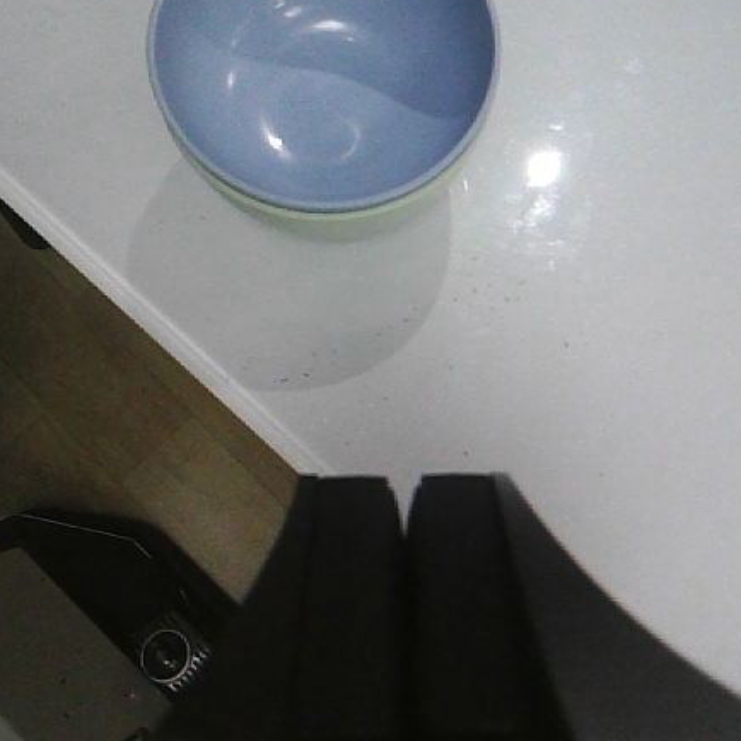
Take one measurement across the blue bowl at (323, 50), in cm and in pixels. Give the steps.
True size ≈ 13.6 cm
Edges: (151, 67), (494, 67)
Size in the image = 494 - 151 = 343 px
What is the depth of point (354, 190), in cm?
37.5
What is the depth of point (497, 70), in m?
0.329
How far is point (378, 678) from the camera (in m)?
0.077
